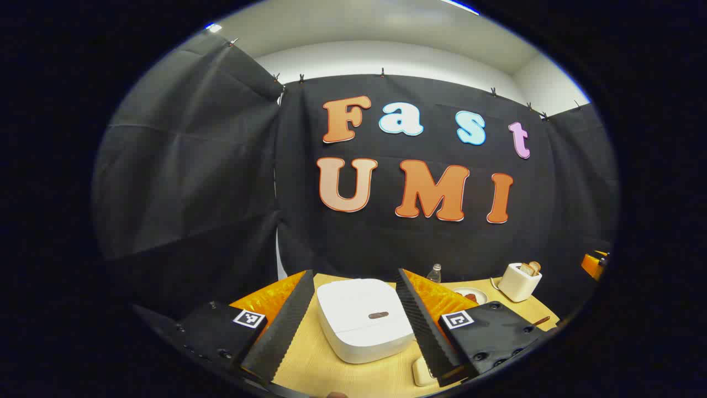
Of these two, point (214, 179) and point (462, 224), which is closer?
point (214, 179)

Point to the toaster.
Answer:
(519, 281)

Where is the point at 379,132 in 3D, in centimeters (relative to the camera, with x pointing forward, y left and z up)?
(86.5, -13.3, 40.8)

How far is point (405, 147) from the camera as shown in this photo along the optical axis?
83.6 centimetres

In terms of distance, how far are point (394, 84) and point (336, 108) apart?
1.287 ft

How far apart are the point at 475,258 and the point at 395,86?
3.945 feet

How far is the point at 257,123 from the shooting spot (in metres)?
0.774

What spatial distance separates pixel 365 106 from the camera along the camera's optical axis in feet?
2.878

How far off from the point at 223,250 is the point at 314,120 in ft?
3.069

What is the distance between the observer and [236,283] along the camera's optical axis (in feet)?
2.013

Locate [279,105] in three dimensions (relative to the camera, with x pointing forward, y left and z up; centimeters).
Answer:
(95.2, 50.7, 72.6)

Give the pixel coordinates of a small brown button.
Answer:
(378, 315)

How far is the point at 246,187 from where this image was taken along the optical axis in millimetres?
748

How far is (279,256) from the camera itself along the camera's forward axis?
1039 millimetres

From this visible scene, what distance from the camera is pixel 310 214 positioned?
3.384 feet

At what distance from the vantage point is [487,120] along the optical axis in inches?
27.99

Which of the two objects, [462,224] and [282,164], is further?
[282,164]

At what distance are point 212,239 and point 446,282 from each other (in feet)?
3.800

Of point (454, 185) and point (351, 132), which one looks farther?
point (351, 132)
